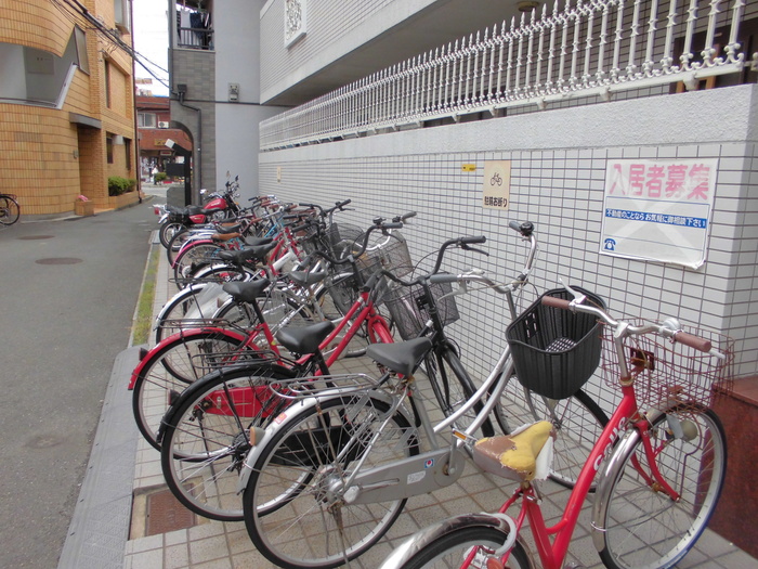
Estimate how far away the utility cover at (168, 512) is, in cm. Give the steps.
Opposite edges: (145, 519), (196, 519)
True span ~ 22.6 cm
Span in the image = 196 - 145 = 51 px
Focal length ~ 570 px
Depth = focal length * true span / span in the image = 570 * 22.6 / 51 = 252.6 cm
